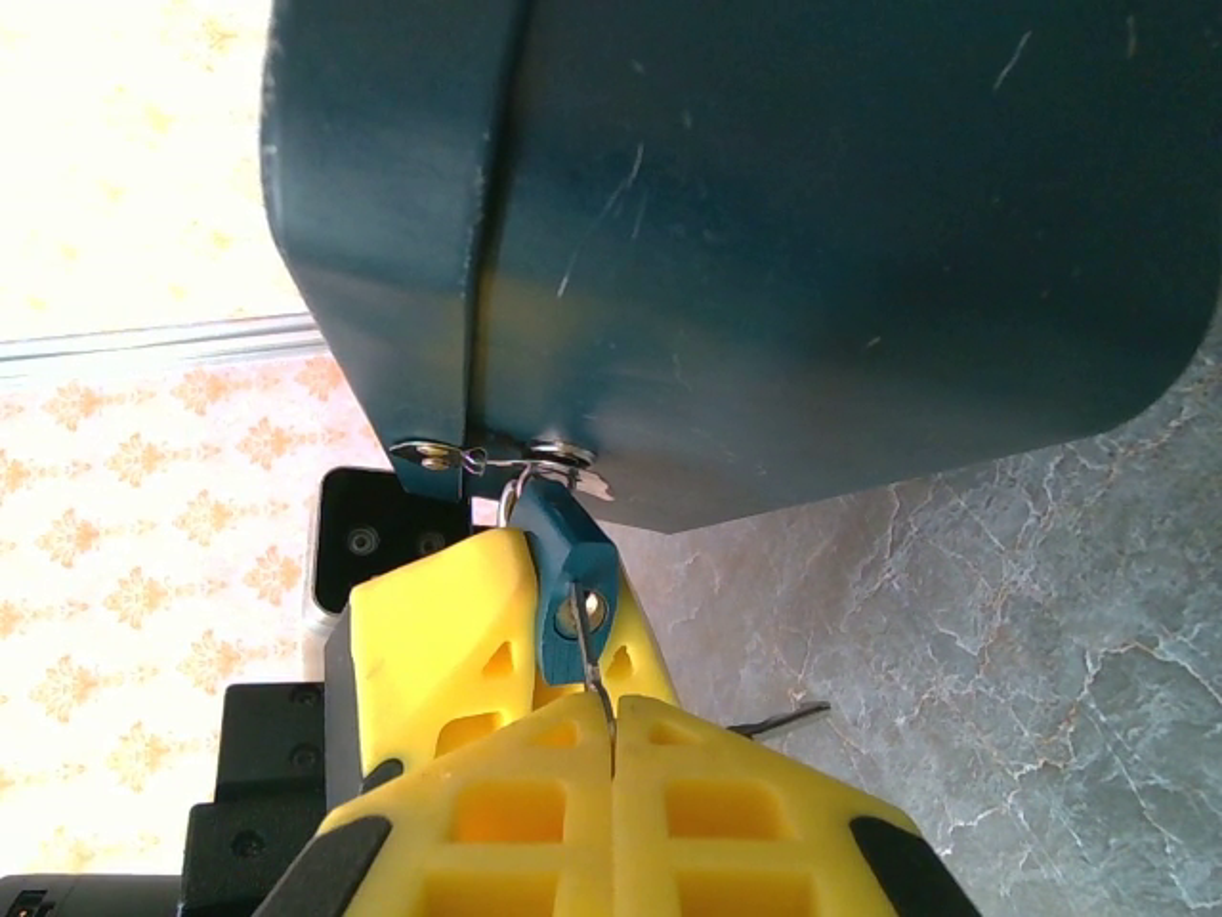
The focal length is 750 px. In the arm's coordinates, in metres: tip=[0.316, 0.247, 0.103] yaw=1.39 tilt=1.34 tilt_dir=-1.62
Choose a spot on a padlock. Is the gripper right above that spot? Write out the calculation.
Padlock: at (564, 553)
Where the gripper would land: (1189, 612)
Offset right in the picture ≈ -0.026 m
Offset up in the picture ≈ 0.007 m
Picture right, in the arm's axes = (cos(yaw), sin(yaw)) = (cos(1.39), sin(1.39)) = (0.180, 0.984)
Picture up, in the arm's axes = (-sin(yaw), cos(yaw)) = (-0.984, 0.180)
Move = offset right × picture right + offset up × picture up = -0.026 × (0.180, 0.984) + 0.007 × (-0.984, 0.180) = (-0.012, -0.024) m
Target = tip + move = (0.316, 0.247) + (-0.012, -0.024) = (0.304, 0.223) m
Length of the move = √((-0.012)² + (-0.024)²) = 0.027 m
Lined up (within 0.02 m)? 0.027 ≥ 0.02, so no
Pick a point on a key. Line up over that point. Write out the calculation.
Key: at (592, 660)
Where the gripper would land: (1189, 612)
Offset right in the picture ≈ -0.020 m
Offset up in the picture ≈ -0.009 m
Picture right, in the arm's axes = (cos(yaw), sin(yaw)) = (cos(1.39), sin(1.39)) = (0.180, 0.984)
Picture up, in the arm's axes = (-sin(yaw), cos(yaw)) = (-0.984, 0.180)
Move = offset right × picture right + offset up × picture up = -0.020 × (0.180, 0.984) + (-0.009) × (-0.984, 0.180) = (0.005, -0.021) m
Target = tip + move = (0.316, 0.247) + (0.005, -0.021) = (0.321, 0.226) m
Length of the move = √(0.005² + (-0.021)²) = 0.022 m
Lined up before the move (within 0.02 m)? 0.022 ≥ 0.02, so no
